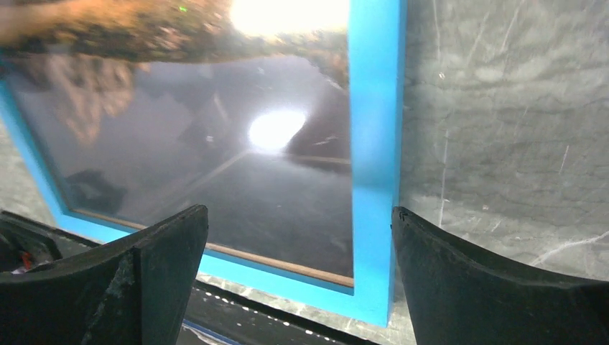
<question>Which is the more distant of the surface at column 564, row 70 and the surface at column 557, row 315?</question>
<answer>The surface at column 564, row 70</answer>
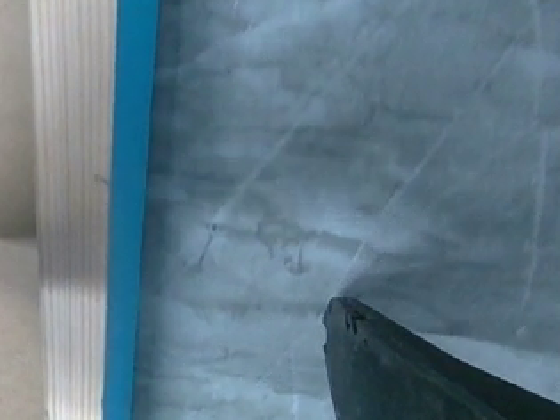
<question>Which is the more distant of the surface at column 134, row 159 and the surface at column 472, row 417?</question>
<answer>The surface at column 134, row 159</answer>
